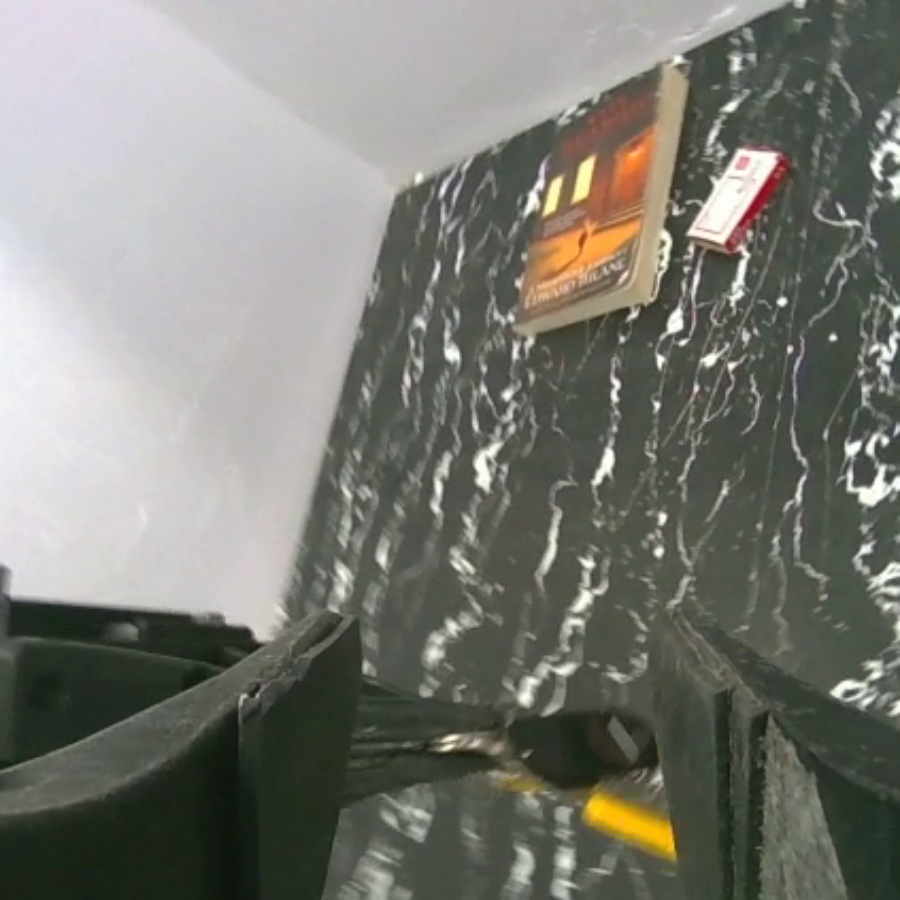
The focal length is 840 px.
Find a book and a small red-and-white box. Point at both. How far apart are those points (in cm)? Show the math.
Book: pixel (609, 171), depth ≈ 64.9 cm
Small red-and-white box: pixel (745, 186), depth ≈ 55.7 cm
Gap across the image ≈ 9.5 cm
Depth gap = 64.9 − 55.7 = 9.2 cm
Distance = √(gap across the image² + depth gap²) = √(9.5² + 9.2²) = 13.2 cm
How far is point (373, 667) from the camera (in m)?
0.683
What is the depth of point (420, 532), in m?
0.698
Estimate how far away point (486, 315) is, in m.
0.733
